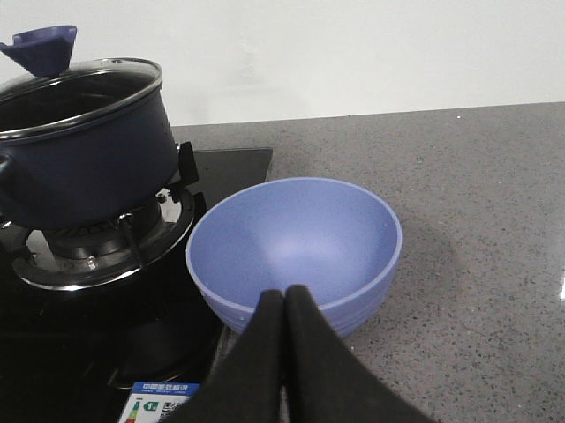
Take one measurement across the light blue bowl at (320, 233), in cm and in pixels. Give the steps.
Actual size ~ 14.1 cm
Opposite edges: (186, 252), (397, 259)
Size in pixels = sqrt((397 - 186)**2 + (259 - 252)**2) = 211 px
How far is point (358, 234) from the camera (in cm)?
35.6
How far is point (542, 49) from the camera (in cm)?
59.1
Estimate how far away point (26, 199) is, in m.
0.330
